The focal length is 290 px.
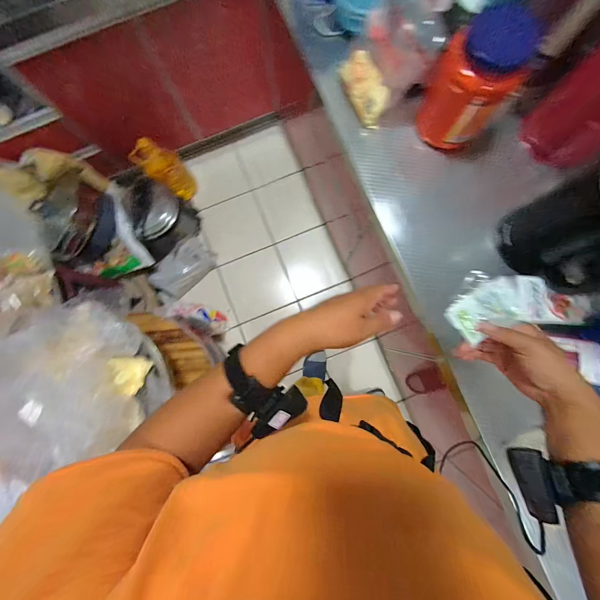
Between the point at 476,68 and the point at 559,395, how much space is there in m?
0.530

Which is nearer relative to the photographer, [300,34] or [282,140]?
[300,34]

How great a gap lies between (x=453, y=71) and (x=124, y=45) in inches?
44.41

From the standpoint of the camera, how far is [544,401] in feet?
1.136

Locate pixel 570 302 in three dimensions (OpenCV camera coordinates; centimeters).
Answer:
(53.0, 0.4, 56.2)

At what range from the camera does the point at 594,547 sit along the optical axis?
0.281m

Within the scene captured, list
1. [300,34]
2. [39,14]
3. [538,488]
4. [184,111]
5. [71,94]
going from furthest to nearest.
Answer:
[184,111]
[71,94]
[39,14]
[300,34]
[538,488]

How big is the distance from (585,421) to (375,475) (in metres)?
0.251

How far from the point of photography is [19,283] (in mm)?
842

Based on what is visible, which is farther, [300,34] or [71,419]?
[300,34]

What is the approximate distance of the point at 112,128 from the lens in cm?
114.6

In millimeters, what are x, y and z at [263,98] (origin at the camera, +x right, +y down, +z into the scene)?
(-162, -891, 1270)

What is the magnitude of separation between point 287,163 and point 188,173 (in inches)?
17.88

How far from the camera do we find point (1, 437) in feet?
1.863

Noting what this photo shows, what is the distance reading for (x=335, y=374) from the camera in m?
1.306

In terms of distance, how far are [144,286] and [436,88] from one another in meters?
1.135

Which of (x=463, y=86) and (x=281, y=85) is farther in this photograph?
(x=281, y=85)

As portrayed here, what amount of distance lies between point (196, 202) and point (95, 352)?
897 millimetres

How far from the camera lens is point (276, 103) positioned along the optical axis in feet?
4.196

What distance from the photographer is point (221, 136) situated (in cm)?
132.4

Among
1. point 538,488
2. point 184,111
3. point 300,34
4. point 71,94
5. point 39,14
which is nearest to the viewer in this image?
point 538,488

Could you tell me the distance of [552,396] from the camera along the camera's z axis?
0.335 meters

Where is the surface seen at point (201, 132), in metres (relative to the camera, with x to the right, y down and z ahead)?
(-0.445, -0.754, 1.289)
